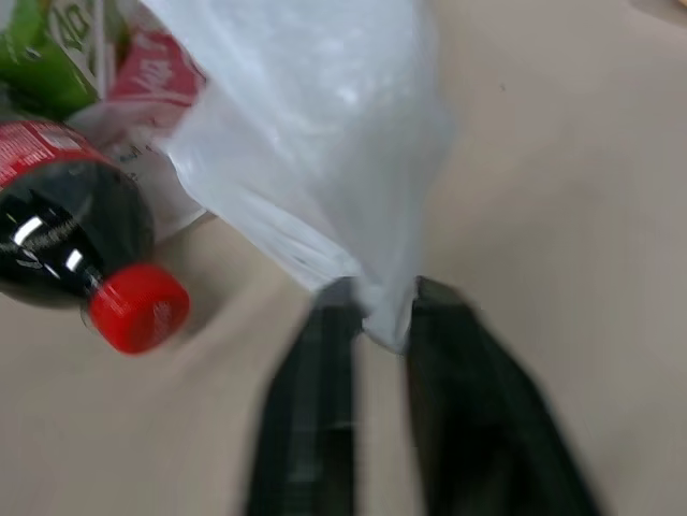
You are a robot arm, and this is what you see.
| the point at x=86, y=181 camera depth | 15.3 cm |
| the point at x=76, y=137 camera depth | 17.0 cm |
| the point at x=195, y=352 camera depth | 16.8 cm |
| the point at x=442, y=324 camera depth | 7.3 cm |
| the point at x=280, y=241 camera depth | 11.6 cm |
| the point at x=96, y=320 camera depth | 14.0 cm |
